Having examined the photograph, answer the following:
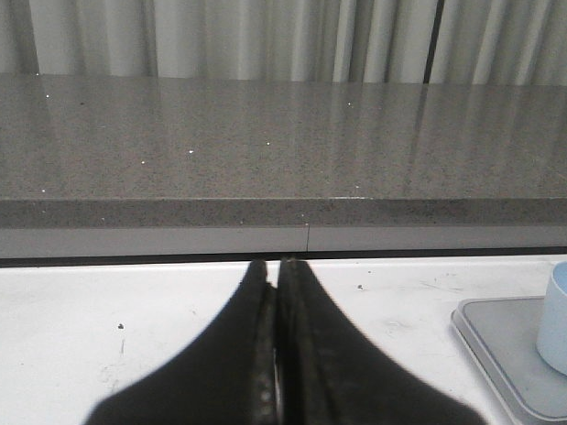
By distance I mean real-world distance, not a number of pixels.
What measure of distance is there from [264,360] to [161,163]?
583mm

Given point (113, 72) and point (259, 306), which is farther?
point (113, 72)

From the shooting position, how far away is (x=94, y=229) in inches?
21.80

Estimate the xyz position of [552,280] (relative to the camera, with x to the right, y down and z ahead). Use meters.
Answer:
(0.226, 0.057, 0.384)

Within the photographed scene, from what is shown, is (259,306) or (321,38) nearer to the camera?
(259,306)

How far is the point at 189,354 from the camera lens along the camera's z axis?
0.08 metres

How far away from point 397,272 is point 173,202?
29.9 centimetres

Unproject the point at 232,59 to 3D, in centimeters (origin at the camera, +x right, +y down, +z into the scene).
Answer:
(-12.5, -37.3, 107.7)

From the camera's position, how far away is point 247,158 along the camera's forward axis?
658 mm

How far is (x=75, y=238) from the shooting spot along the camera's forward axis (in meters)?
0.56

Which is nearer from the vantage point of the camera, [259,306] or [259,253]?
[259,306]

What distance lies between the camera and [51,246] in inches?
22.12

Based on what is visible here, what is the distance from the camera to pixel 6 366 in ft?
1.42

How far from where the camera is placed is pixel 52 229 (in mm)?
549

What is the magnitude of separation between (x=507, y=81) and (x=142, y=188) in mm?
1023

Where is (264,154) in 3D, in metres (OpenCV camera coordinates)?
(-0.029, -0.088, 0.675)

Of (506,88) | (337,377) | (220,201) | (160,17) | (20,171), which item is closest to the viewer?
(337,377)

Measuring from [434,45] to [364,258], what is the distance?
735 millimetres

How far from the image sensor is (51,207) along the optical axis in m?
0.53

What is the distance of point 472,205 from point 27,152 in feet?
2.02

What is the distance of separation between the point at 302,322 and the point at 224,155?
594mm

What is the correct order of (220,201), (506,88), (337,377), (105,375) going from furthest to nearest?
1. (506,88)
2. (220,201)
3. (105,375)
4. (337,377)

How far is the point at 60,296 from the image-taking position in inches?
20.55
